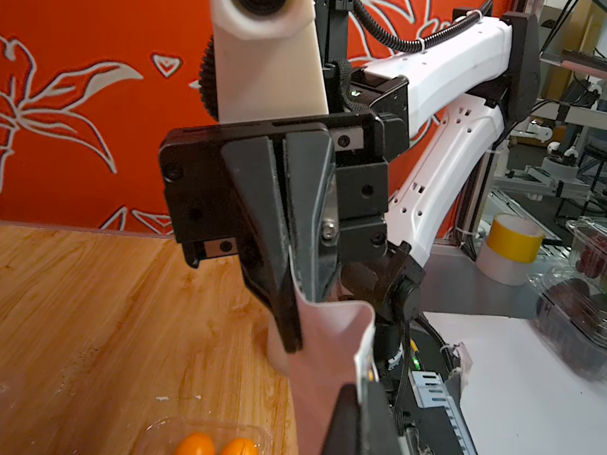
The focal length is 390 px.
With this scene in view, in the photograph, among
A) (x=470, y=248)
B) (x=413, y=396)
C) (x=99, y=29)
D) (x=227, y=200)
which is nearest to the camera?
(x=227, y=200)

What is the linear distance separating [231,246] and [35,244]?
1.817 ft

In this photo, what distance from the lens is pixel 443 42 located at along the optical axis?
34.2 centimetres

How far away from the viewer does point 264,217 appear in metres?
0.144

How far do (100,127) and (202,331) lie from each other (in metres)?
0.401

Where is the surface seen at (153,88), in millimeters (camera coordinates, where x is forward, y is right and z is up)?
(672, -247, 222)

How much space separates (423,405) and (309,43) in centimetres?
40.4

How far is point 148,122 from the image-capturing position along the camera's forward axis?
697mm

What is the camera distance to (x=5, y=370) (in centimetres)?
44.4

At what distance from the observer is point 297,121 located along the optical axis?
7.27 inches

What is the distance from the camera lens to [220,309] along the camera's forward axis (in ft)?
1.808

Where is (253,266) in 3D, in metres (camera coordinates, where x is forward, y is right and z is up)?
(0.176, -0.020, -0.015)

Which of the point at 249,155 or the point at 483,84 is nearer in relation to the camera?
the point at 249,155

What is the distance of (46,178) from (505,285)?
82.6 centimetres

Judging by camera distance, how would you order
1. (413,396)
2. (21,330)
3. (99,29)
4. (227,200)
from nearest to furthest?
(227,200) < (413,396) < (21,330) < (99,29)

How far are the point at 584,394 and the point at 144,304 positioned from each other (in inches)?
22.48

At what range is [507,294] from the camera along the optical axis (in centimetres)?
65.2

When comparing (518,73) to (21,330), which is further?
(21,330)

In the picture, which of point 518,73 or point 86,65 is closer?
point 518,73

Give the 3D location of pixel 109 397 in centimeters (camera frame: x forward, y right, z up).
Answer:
(42.7, -18.3, -15.0)

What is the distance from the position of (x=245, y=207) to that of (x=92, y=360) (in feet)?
1.295

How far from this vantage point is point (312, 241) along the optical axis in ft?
0.465

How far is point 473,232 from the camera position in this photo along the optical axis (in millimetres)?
768
